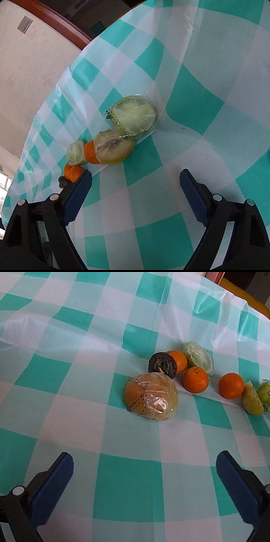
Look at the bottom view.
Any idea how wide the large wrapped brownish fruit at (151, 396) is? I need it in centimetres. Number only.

6.0

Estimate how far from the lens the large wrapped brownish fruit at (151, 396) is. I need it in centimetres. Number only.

17.5

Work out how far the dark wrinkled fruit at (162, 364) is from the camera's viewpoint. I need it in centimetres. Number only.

22.0

